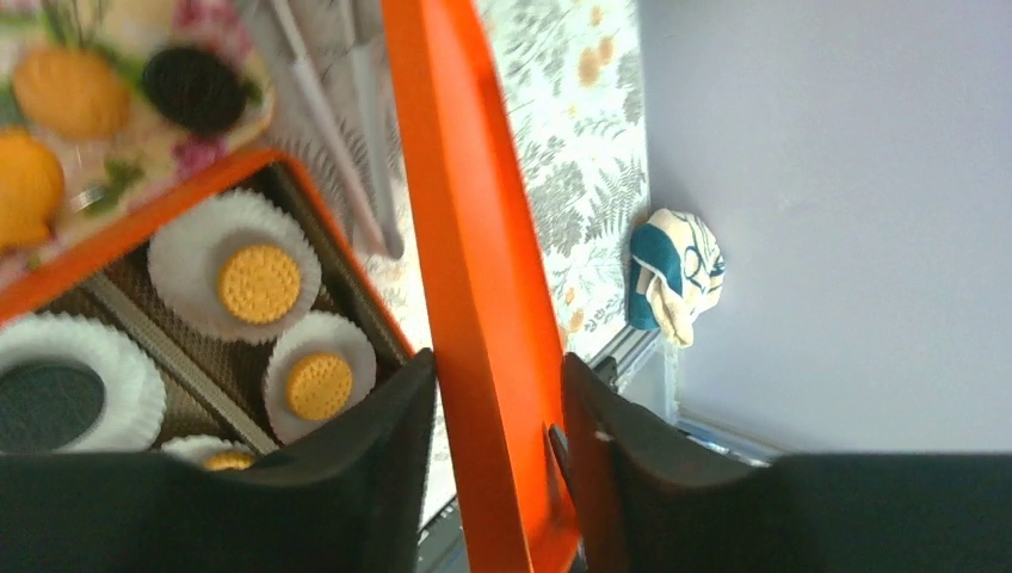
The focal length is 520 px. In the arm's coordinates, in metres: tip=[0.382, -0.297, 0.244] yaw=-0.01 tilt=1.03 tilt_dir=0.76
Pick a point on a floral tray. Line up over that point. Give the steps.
Floral tray: at (135, 164)
Where the gripper would land: (195, 263)
Offset right in the image ≈ -0.022 m
Offset up in the image ≈ 0.056 m
Image right, in the arm's axes = (cos(yaw), sin(yaw)) = (cos(-0.01), sin(-0.01)) = (1.000, -0.010)
Image up, in the arm's axes = (-sin(yaw), cos(yaw)) = (0.010, 1.000)
Move = offset right · image right + offset up · image up = -0.022 · (1.000, -0.010) + 0.056 · (0.010, 1.000) = (-0.021, 0.056) m
Goal = tip + move = (0.382, -0.297) + (-0.021, 0.056) = (0.361, -0.241) m
Length of the move = √((-0.021)² + 0.056²) = 0.060 m
Lined up already (within 0.02 m)? 0.060 ≥ 0.02, so no
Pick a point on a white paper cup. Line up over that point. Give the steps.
White paper cup: at (233, 221)
Where the gripper would land: (195, 263)
Offset right in the image ≈ 0.023 m
Offset up in the image ≈ 0.023 m
Image right, in the arm's axes = (cos(yaw), sin(yaw)) = (cos(-0.01), sin(-0.01)) = (1.000, -0.010)
Image up, in the arm's axes = (-sin(yaw), cos(yaw)) = (0.010, 1.000)
Move = offset right · image right + offset up · image up = 0.023 · (1.000, -0.010) + 0.023 · (0.010, 1.000) = (0.023, 0.023) m
Goal = tip + move = (0.382, -0.297) + (0.023, 0.023) = (0.405, -0.274) m
Length of the move = √(0.023² + 0.023²) = 0.033 m
Lined up already (within 0.02 m)? 0.033 ≥ 0.02, so no
